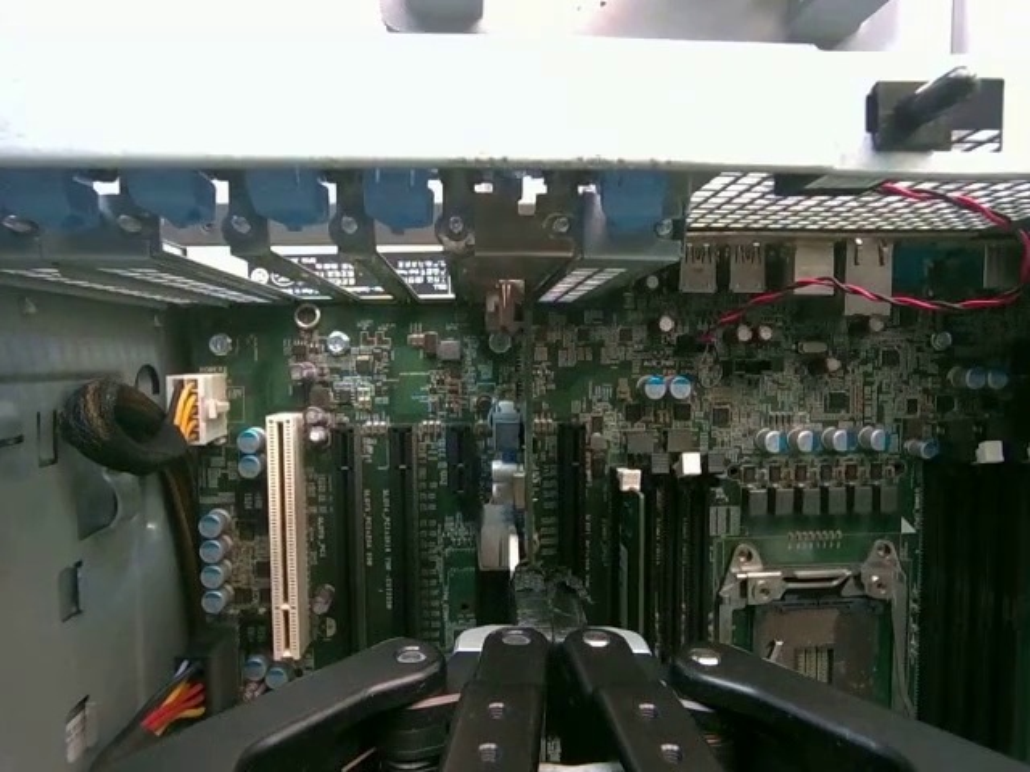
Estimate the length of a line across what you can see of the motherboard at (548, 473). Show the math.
Real size ≈ 27.4 cm
Edge pixels: (200, 465), (922, 482)
Apparent size = √((922 - 200)² + (482 - 465)²) = 722 px
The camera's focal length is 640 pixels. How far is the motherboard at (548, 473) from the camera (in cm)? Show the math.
Depth = focal length · real size / apparent size = 640 · 27.4 / 722 = 24.3 cm
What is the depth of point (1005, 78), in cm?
8.7
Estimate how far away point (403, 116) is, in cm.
8.0
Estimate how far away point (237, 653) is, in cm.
22.5
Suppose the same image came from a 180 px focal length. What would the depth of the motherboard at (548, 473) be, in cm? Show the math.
Depth = focal length · real size / apparent size = 180 · 27.4 / 722 = 6.8 cm
